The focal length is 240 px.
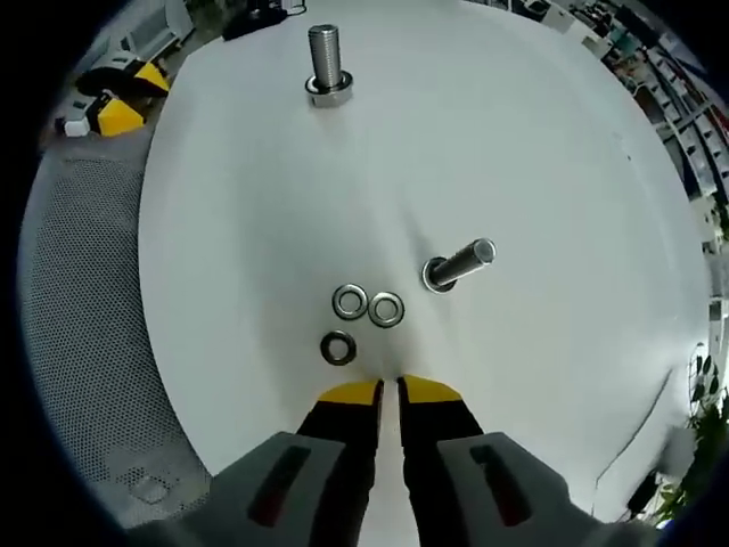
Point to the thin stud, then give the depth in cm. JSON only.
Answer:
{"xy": [460, 264], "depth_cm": 8.9}

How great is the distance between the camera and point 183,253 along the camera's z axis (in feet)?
0.42

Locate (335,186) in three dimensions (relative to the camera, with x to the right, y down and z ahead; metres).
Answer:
(-0.026, -0.053, 0.140)

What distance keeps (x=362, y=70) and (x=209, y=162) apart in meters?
0.16

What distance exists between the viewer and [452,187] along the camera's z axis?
143 millimetres

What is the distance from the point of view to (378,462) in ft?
0.37

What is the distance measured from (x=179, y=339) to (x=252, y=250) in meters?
0.09

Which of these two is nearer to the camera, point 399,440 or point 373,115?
point 399,440

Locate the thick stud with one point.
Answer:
[326,62]

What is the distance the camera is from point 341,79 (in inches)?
5.31

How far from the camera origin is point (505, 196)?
5.67 inches

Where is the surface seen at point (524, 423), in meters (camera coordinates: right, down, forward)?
(0.101, 0.104, 0.119)

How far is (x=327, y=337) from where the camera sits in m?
0.12

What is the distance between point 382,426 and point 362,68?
280 mm

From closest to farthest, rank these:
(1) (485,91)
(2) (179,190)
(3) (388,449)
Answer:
(3) (388,449)
(2) (179,190)
(1) (485,91)

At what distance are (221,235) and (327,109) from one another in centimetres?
12.0

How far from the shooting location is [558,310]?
0.435 ft

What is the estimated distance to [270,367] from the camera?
0.12 m

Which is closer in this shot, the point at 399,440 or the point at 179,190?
the point at 399,440
